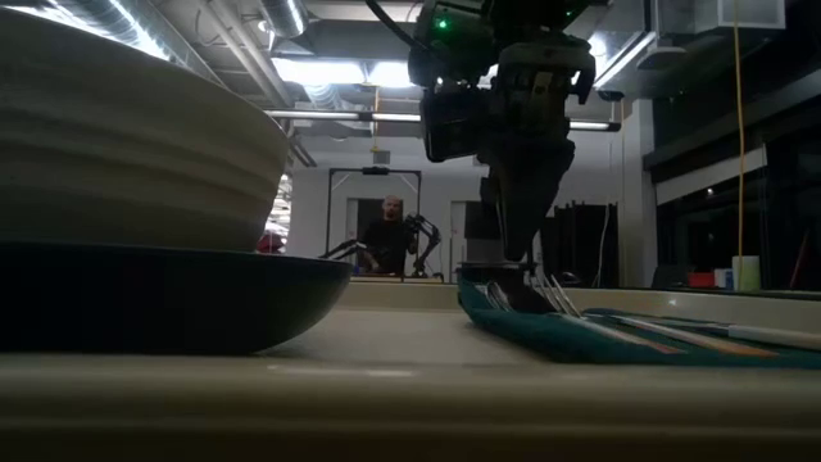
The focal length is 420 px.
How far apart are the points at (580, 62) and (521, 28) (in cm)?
14.1
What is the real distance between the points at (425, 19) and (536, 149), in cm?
14.8
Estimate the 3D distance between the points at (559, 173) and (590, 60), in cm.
7.3
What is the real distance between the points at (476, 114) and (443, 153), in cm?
4.6
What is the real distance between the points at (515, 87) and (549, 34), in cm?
11.1
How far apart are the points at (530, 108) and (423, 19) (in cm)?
13.2
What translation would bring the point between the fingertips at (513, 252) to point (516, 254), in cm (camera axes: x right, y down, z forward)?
0.3, 0.2, 0.6
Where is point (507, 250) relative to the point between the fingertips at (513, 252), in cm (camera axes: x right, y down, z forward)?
-0.3, -0.1, 0.8
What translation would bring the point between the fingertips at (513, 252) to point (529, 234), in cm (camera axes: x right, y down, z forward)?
0.8, -1.2, -0.8
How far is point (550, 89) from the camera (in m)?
0.27
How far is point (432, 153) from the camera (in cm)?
34.4
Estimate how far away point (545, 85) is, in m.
0.25
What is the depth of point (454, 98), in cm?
30.4
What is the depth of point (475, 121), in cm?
31.9
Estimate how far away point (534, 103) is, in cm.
26.8
